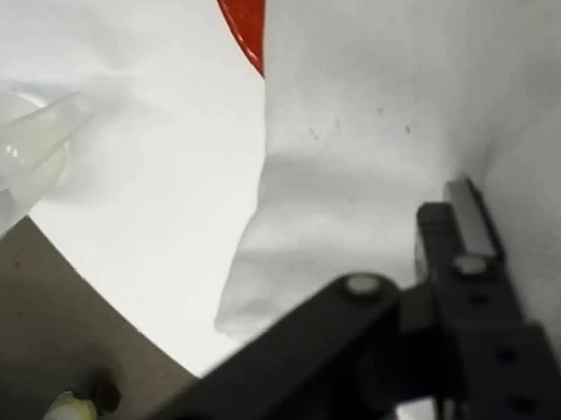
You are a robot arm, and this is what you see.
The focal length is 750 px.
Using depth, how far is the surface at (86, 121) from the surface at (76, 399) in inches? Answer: 56in
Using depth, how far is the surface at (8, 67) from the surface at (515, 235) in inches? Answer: 16in
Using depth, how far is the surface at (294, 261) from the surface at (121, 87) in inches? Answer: 12in
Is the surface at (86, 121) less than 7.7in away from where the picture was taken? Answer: Nope
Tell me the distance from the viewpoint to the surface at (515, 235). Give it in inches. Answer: 5in
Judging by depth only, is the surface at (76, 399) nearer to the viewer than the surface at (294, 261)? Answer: Nope
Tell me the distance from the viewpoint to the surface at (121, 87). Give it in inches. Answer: 18in
